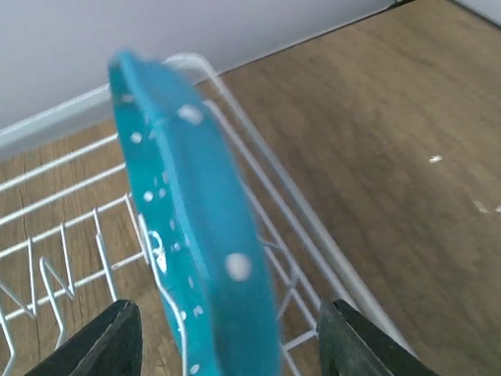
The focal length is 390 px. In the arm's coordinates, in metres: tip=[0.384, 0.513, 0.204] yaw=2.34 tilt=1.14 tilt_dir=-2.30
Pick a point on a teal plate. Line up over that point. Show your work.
Teal plate: at (190, 198)
Where the gripper would land: (244, 360)
Offset right in the picture ≈ -0.010 m
Offset up in the picture ≈ 0.035 m
Picture right, in the arm's axes = (cos(yaw), sin(yaw)) = (cos(2.34), sin(2.34)) = (-0.696, 0.718)
Picture up, in the arm's axes = (-sin(yaw), cos(yaw)) = (-0.718, -0.696)
Move = offset right × picture right + offset up × picture up = -0.010 × (-0.696, 0.718) + 0.035 × (-0.718, -0.696) = (-0.018, -0.032) m
Target = tip + move = (0.384, 0.513) + (-0.018, -0.032) = (0.366, 0.481) m
Length of the move = √((-0.018)² + (-0.032)²) = 0.037 m
Lined up before the move (within 0.02 m)? 0.037 ≥ 0.02, so no
